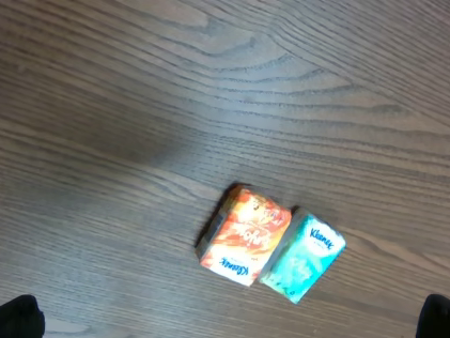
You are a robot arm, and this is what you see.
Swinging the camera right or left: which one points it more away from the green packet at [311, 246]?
left
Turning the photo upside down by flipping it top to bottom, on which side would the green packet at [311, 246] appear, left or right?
right
